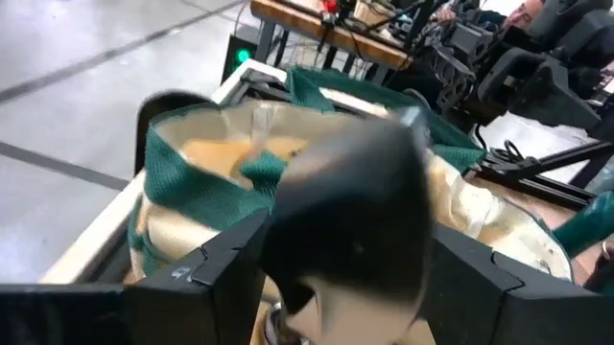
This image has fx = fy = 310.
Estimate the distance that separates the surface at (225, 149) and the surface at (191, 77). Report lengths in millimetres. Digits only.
2526

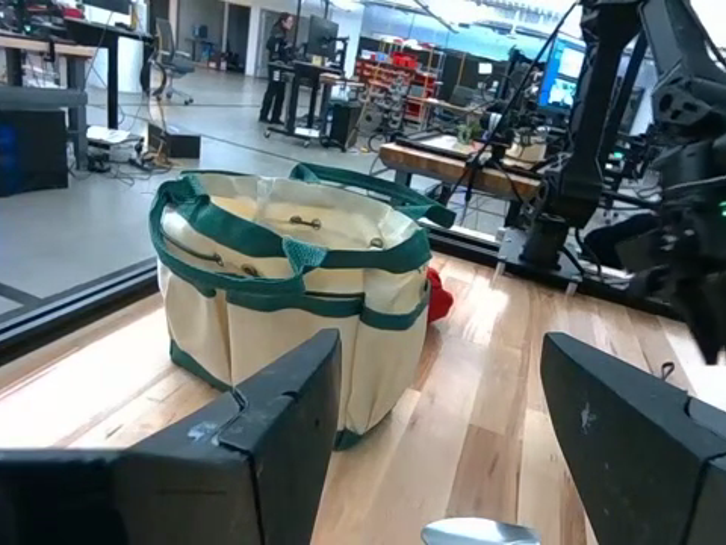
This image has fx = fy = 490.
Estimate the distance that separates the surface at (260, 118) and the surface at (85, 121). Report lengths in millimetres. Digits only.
1751

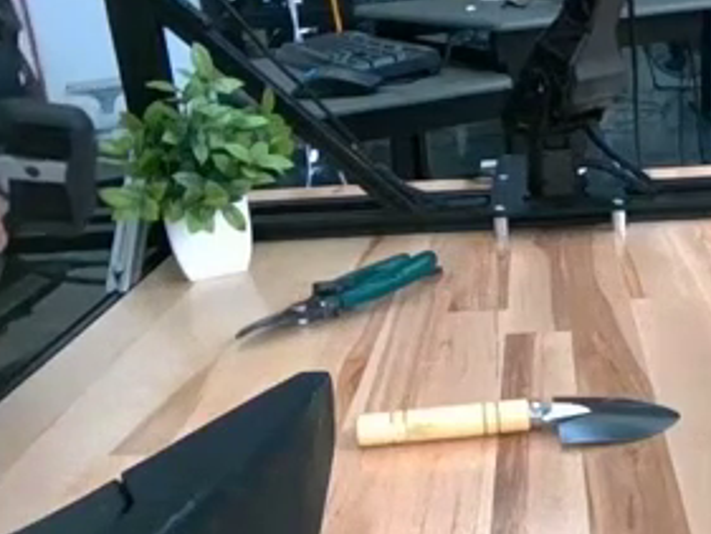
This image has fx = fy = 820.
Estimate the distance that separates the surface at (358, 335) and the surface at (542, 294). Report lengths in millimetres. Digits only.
140

